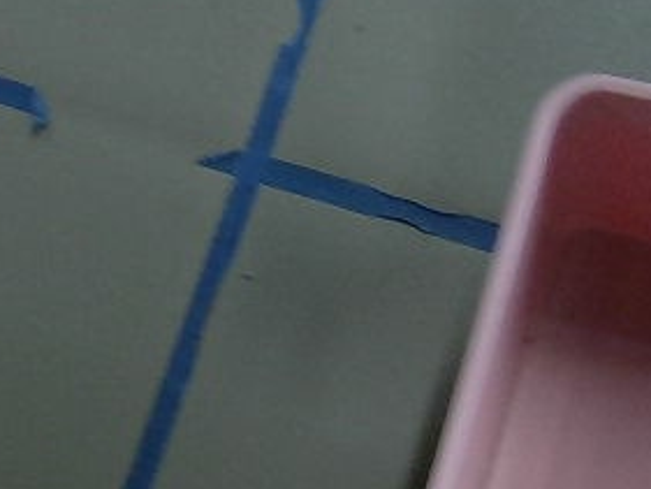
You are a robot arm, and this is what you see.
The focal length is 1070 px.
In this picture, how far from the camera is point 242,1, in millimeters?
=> 398 millimeters.
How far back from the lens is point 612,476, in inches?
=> 13.3 inches.
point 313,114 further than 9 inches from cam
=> Yes.
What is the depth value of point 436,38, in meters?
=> 0.382 meters.
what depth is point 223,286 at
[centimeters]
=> 37.5 centimeters.
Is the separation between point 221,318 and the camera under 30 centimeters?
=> No.
